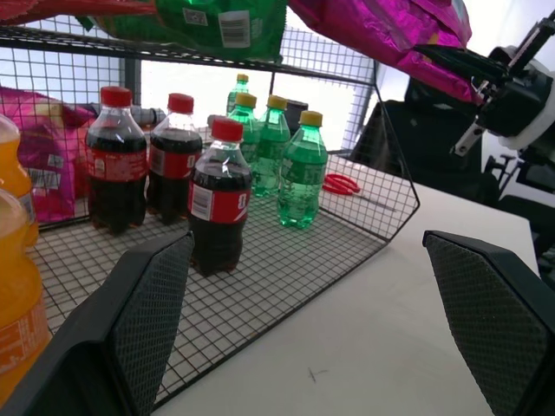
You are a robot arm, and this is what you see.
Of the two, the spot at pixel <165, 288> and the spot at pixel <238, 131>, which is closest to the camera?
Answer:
the spot at pixel <165, 288>
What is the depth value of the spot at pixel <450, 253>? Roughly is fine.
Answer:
91 mm
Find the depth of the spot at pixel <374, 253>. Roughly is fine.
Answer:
451 mm
